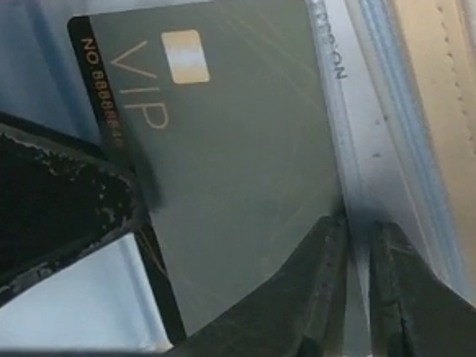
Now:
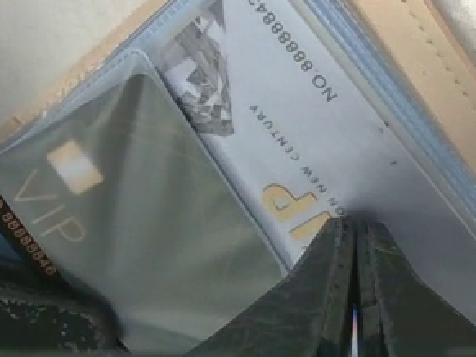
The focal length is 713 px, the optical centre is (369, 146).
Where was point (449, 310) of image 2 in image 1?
on the gripper
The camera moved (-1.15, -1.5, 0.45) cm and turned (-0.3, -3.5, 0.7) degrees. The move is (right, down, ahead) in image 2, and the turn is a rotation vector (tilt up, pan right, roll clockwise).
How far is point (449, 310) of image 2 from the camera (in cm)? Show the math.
Same point in image 1: it moves with the camera, so can't triangulate
Depth by eye ≈ 9.3 cm
